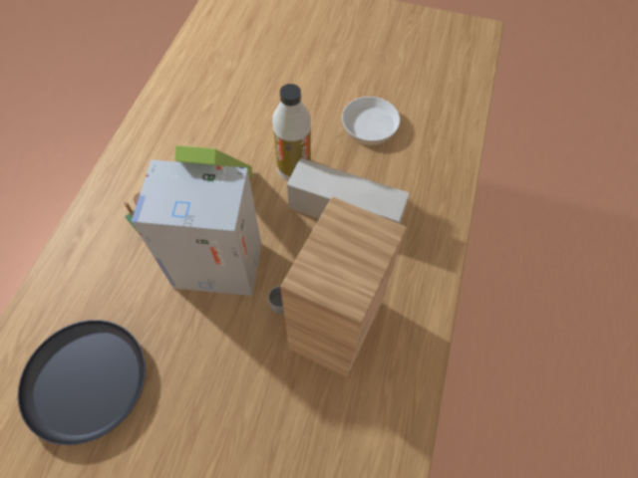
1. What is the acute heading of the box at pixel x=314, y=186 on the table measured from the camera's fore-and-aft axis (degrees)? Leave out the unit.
70
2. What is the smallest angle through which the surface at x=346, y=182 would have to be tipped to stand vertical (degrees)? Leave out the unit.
90
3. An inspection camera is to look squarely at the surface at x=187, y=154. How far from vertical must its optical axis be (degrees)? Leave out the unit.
32
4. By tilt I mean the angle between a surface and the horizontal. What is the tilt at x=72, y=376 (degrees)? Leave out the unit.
0
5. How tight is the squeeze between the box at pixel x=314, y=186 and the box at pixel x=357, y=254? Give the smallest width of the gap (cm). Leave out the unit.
9
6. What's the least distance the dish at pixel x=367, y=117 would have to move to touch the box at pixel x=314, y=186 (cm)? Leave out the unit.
11
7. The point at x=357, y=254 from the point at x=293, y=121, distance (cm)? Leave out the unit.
28
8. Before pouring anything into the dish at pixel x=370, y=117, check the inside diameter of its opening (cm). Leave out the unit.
10
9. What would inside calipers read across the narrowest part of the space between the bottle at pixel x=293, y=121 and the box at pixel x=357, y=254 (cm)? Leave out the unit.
18
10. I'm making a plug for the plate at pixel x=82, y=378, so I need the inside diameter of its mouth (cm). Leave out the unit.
16
